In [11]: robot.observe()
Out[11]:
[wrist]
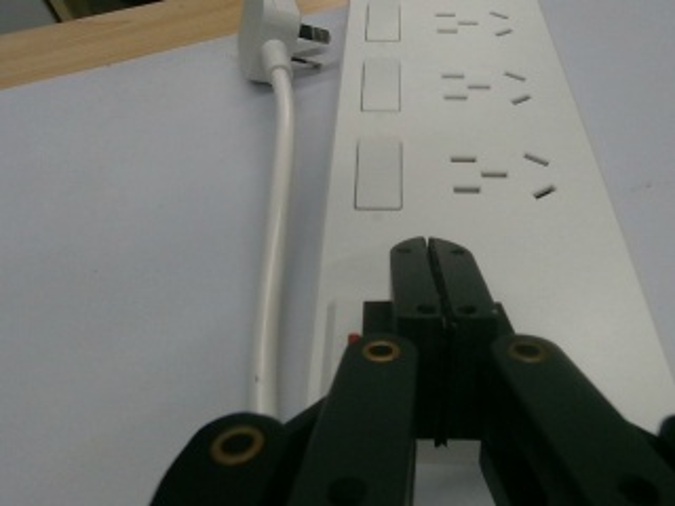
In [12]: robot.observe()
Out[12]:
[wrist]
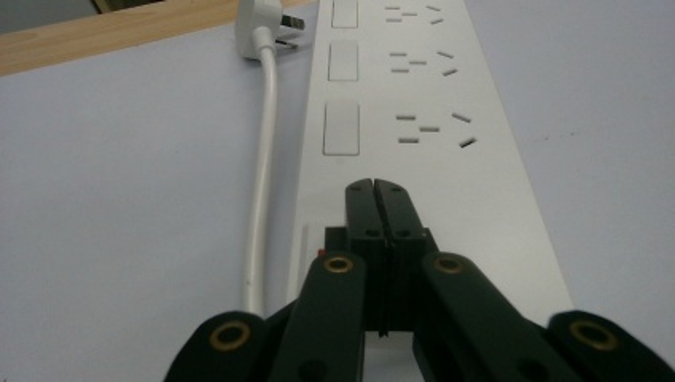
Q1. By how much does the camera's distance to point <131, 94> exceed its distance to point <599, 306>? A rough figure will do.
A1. Approx. 67 mm.

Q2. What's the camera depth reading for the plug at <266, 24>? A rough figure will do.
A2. Approx. 187 mm.

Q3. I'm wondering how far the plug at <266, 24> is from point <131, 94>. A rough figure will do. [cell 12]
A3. Approx. 84 mm.

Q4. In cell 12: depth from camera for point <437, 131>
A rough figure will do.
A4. Approx. 142 mm.

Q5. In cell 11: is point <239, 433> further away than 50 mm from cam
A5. Yes.

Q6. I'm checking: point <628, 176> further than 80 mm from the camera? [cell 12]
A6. Yes.

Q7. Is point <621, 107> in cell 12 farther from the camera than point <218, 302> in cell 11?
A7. Yes.

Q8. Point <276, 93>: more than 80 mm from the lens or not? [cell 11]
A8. Yes.

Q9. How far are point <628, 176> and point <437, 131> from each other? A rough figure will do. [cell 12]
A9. Approx. 95 mm.

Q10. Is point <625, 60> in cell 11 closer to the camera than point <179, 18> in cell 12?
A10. Yes.

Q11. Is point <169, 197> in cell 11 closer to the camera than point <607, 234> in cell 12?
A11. No.

